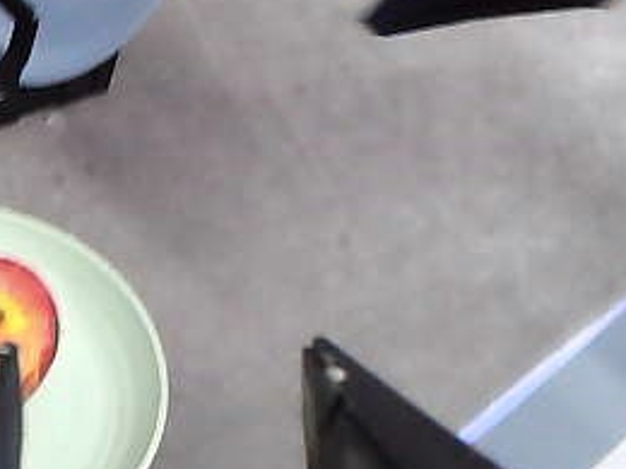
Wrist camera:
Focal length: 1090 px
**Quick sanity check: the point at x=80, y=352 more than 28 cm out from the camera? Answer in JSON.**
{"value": true}

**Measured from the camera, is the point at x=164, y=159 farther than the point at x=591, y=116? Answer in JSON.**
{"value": false}

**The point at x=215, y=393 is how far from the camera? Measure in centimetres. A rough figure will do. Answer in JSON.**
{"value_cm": 58}

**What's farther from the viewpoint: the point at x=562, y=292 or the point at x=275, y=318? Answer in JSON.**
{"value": "point at x=562, y=292"}

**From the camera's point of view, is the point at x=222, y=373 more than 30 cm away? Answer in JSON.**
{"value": true}

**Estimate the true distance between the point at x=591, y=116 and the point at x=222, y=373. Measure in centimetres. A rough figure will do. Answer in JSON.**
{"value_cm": 43}

